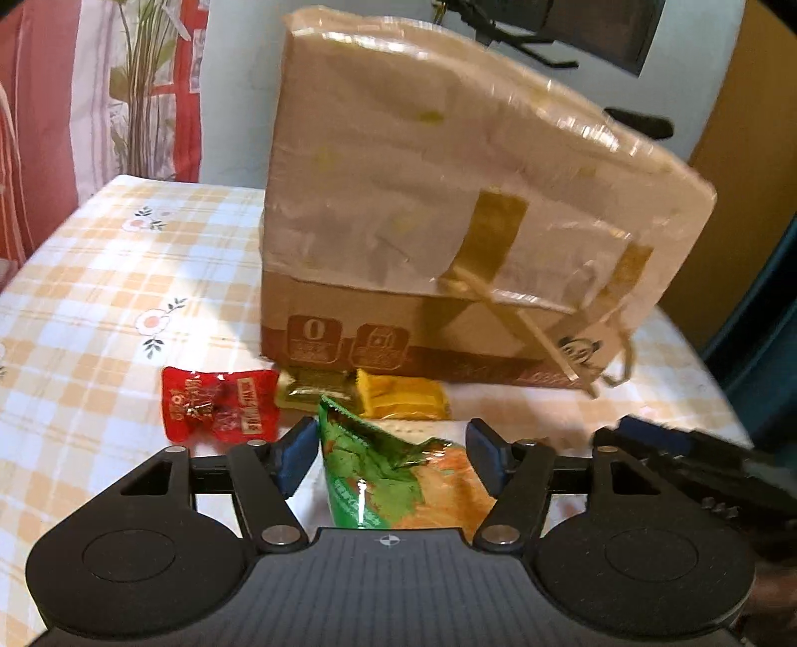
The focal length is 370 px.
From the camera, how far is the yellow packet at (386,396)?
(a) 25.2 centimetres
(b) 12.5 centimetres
a
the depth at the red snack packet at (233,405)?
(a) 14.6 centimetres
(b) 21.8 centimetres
b
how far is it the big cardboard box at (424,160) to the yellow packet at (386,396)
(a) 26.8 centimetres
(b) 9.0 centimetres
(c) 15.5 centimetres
c
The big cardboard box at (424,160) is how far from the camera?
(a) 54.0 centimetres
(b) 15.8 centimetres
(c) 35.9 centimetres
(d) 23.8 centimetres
b
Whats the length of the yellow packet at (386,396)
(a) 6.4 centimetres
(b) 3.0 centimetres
a
